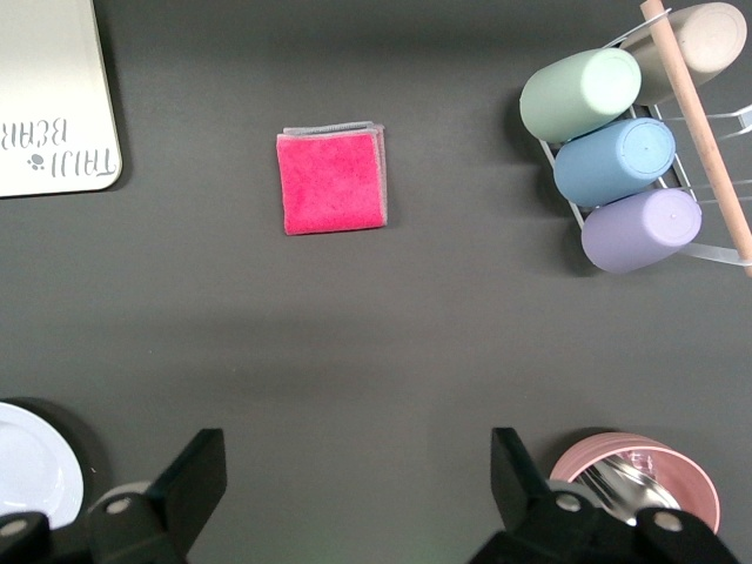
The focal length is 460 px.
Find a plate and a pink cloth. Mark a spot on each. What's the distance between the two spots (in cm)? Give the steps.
Plate: at (40, 469), depth ≈ 60.7 cm
Pink cloth: at (333, 173), depth ≈ 52.5 cm
Offset in the image plane ≈ 55.3 cm
Depth offset = 60.7 - 52.5 = 8.2 cm
Straight-line distance = √(offset in the image plane² + depth offset²) = √(55.3² + 8.2²) = 55.9 cm
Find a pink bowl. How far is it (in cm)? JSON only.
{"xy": [687, 482], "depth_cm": 52.8}
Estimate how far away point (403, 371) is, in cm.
59.0
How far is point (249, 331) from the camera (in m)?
0.584
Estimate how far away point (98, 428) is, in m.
0.615
